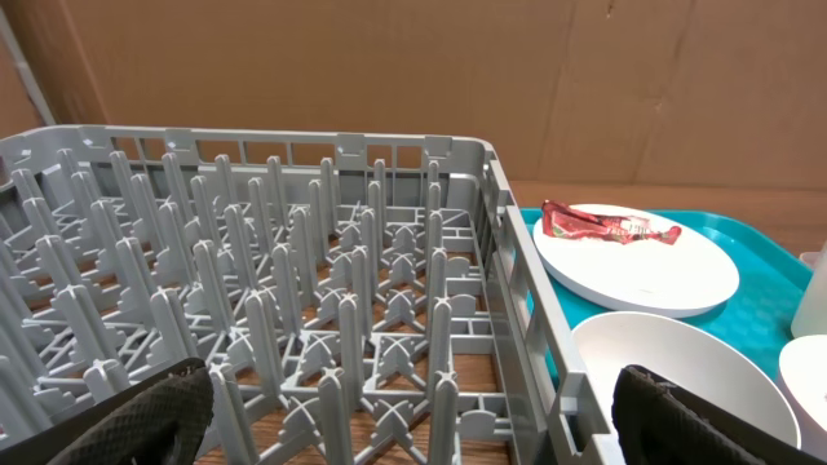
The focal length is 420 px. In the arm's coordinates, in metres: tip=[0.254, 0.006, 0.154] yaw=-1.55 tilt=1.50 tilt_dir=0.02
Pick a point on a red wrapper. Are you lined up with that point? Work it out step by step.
Red wrapper: pixel (570, 224)
Going straight down, the gripper lands: below the image
Error right in the image ~ 0.170 m
Error up in the image ~ 0.329 m
Image right, in the arm's axes = (cos(yaw), sin(yaw)) = (cos(-1.55), sin(-1.55)) = (0.021, -1.000)
Image up, in the arm's axes = (-sin(yaw), cos(yaw)) = (1.000, 0.021)
Move = error right * image right + error up * image up = 0.170 * (0.021, -1.000) + 0.329 * (1.000, 0.021) = (0.333, -0.163) m
Goal = tip + move = (0.254, 0.006) + (0.333, -0.163) = (0.587, -0.157) m
Length of the move = sqrt(0.333**2 + (-0.163)**2) = 0.371 m
Lined up (within 0.02 m)? 0.371 >= 0.02, so no
